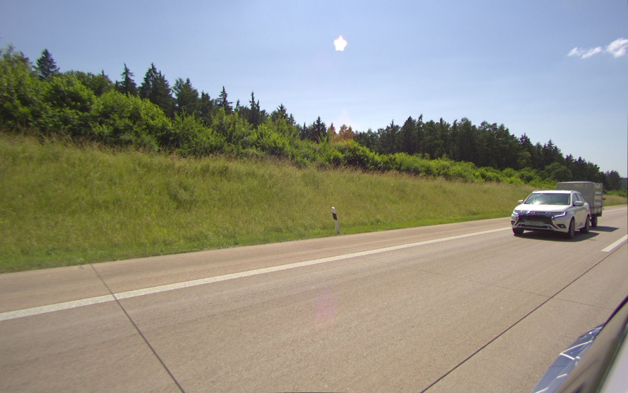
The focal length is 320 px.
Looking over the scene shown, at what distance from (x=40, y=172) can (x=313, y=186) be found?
39.8ft

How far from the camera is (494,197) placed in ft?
104

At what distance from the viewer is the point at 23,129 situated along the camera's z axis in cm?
1479

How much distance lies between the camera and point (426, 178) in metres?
30.1

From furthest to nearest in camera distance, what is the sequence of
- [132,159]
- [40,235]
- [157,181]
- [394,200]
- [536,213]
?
1. [394,200]
2. [132,159]
3. [157,181]
4. [536,213]
5. [40,235]

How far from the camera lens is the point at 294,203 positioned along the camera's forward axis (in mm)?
16325

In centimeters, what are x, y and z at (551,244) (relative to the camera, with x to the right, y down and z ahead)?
(710, 146, 955)

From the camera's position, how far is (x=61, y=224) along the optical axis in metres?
9.56

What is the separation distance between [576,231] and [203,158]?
17.8 meters

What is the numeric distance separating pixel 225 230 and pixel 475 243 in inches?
329

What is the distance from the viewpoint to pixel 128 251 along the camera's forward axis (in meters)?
8.09

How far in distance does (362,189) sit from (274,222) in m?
9.02

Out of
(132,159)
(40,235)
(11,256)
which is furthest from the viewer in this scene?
(132,159)

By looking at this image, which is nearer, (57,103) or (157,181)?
(157,181)

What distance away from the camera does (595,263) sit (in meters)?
6.97

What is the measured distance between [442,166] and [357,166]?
14.1 m

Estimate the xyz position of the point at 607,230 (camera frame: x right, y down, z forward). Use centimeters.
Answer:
(1245, 149, 1358)

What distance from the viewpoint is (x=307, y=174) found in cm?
2040

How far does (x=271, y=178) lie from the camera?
58.0 ft

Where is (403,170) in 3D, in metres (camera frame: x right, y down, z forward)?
(9.29, -2.17, 32.37)

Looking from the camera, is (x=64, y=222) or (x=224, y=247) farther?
(x=64, y=222)

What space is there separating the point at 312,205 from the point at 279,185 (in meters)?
2.14

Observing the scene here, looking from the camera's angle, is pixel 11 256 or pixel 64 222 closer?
pixel 11 256
